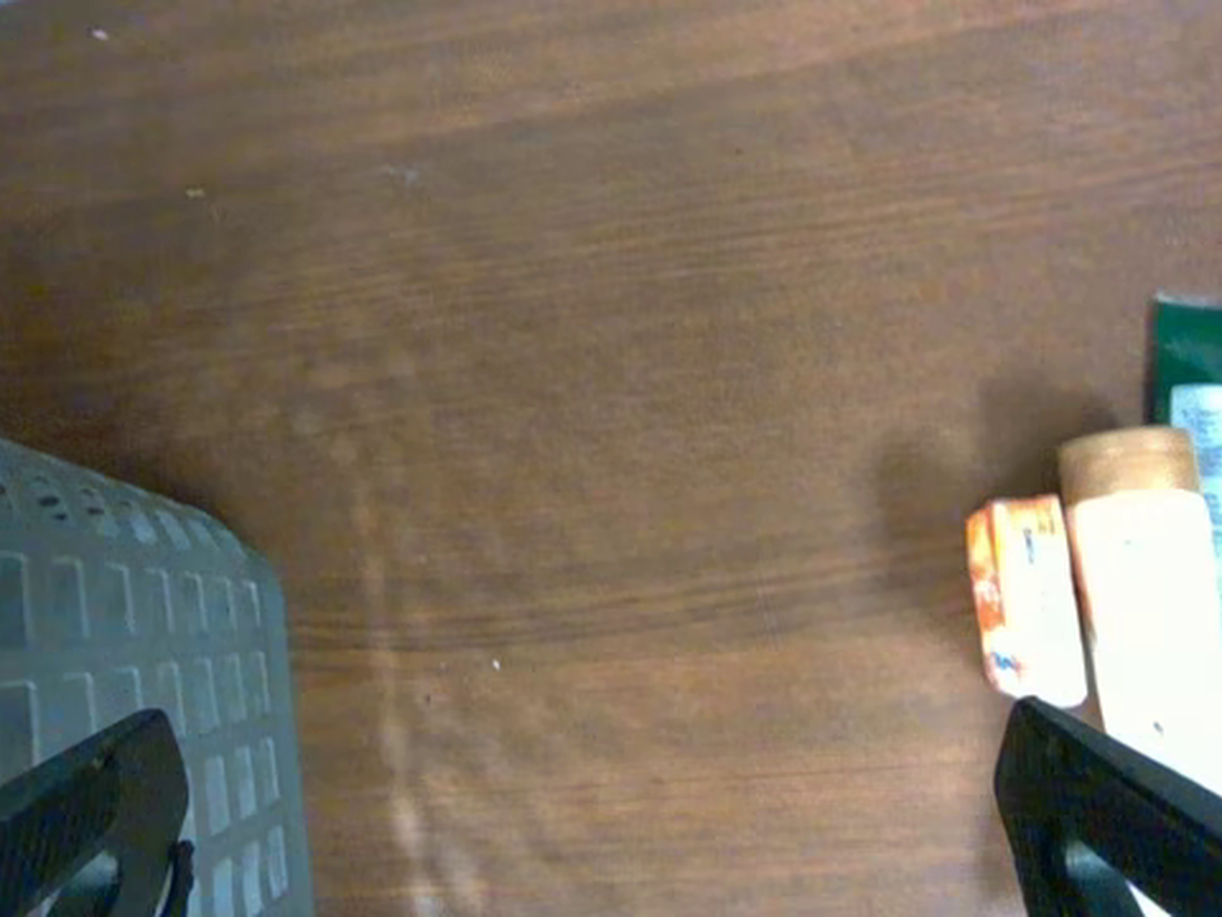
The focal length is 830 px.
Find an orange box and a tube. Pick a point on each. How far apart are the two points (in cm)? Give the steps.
Orange box: at (1022, 599), depth: about 30.9 cm
Tube: at (1149, 635), depth: about 30.1 cm
Offset across the image: about 4.5 cm
Depth offset = 30.9 - 30.1 = 0.8 cm
Straight-line distance = sqrt(offset across the image^2 + depth offset^2) = sqrt(4.5^2 + 0.8^2) = 4.6 cm
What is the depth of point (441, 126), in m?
0.441
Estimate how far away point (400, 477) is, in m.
0.412
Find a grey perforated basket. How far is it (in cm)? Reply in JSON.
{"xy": [8, 666], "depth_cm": 21.3}
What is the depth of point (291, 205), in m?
0.448
